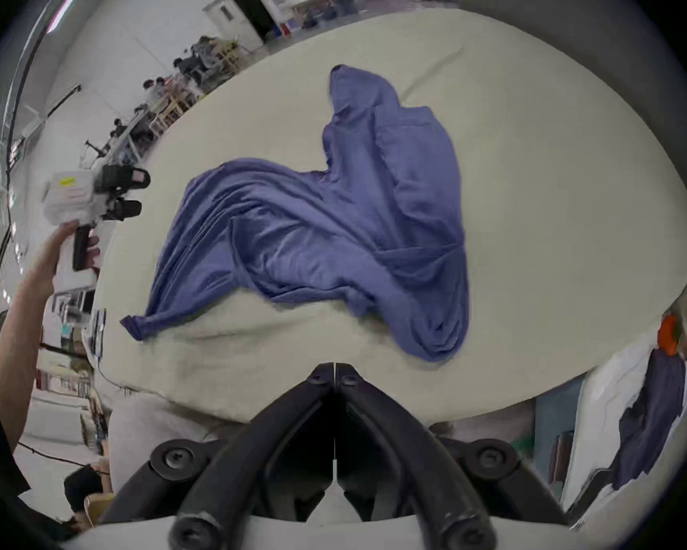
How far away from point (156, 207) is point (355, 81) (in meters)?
0.641

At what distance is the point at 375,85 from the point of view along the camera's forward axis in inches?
13.24

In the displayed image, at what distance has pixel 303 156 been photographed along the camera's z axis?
1.072 feet

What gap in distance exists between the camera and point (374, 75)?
34.7cm

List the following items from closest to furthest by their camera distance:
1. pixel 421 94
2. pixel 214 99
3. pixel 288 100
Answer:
pixel 421 94, pixel 288 100, pixel 214 99

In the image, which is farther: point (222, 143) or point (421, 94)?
point (222, 143)

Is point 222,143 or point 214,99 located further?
point 214,99

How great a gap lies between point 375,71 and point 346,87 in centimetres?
9.5

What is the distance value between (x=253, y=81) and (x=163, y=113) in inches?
173.98

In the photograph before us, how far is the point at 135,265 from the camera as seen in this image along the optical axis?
446 millimetres

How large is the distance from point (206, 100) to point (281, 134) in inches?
40.24

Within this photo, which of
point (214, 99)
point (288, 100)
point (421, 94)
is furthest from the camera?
point (214, 99)

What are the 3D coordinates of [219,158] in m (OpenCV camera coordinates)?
(-0.291, -0.273, 0.434)

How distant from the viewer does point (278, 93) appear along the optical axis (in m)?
0.470

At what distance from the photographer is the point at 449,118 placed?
0.260 m

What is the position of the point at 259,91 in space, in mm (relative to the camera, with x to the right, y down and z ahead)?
(-265, -595, 537)

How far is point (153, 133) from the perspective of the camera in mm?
3480

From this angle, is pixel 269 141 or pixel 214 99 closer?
pixel 269 141

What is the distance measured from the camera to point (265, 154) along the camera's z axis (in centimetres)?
36.6

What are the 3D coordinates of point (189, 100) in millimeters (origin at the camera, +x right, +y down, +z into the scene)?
(-3147, -3583, 2971)

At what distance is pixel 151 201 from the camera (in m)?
0.544

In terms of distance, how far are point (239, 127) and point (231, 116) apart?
140 mm

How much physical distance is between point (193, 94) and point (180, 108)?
1.284 feet
